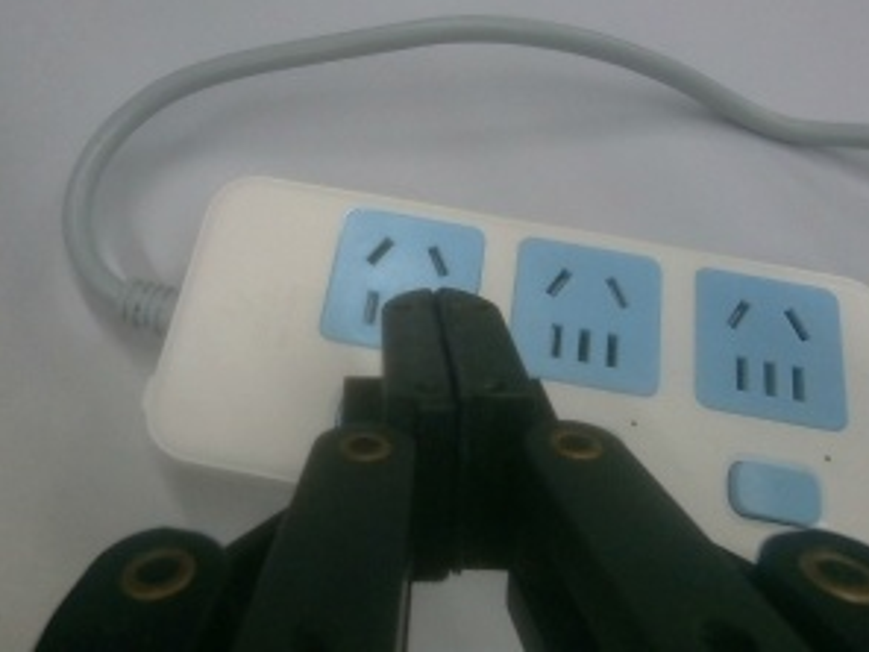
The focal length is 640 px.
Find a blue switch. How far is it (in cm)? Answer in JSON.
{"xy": [773, 489], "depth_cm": 13.3}
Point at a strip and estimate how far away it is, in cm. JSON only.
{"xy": [579, 400], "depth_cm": 14.1}
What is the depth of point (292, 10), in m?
0.216
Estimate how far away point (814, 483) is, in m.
0.134
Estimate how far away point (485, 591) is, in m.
0.152
